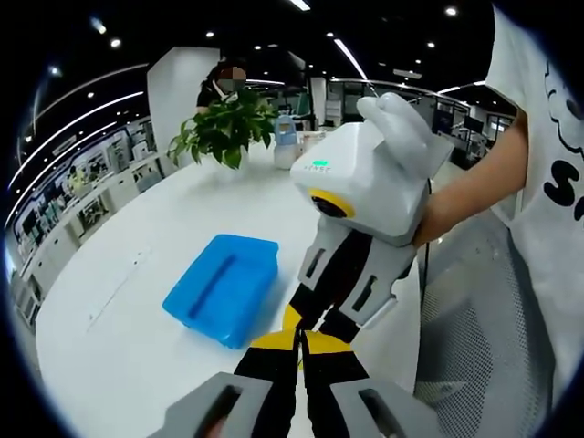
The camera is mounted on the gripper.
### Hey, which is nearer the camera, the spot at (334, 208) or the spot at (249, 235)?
the spot at (334, 208)

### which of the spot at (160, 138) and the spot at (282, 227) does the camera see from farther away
the spot at (160, 138)

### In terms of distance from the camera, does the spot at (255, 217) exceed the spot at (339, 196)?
yes

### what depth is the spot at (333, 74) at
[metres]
around 3.868m

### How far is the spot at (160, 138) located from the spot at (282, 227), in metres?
around 3.281m

